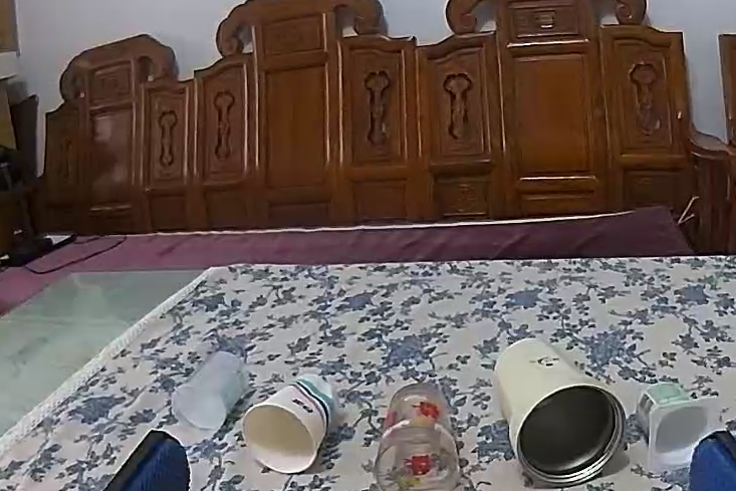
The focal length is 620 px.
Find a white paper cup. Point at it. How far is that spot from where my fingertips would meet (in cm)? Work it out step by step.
Where the fingertips would meet: at (444, 438), depth ~ 12.9 cm
White paper cup: at (282, 431), depth ~ 51.2 cm
Forward = object depth - fingertip depth = 51.2 - 12.9 = 38.3 cm
Right of the fingertips ~ -13.7 cm
Down from the fingertips ~ 10.5 cm
Straight-line distance = sqrt(forward**2 + right**2 + down**2) = sqrt(38.3**2 + (-13.7)**2 + 10.5**2) = 42.0 cm
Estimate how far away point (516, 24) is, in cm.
153.2
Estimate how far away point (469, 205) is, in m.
1.611
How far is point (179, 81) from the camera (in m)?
1.779
